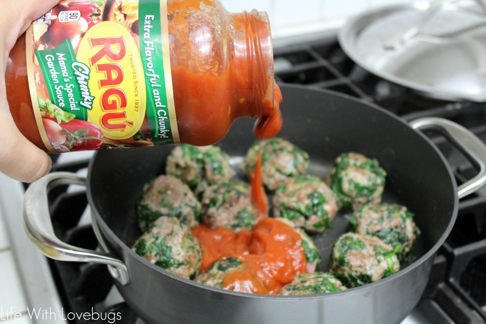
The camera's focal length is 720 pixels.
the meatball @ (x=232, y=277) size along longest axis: 4.5 centimetres
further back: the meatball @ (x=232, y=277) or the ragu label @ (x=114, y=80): the meatball
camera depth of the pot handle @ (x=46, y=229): 44.4 centimetres
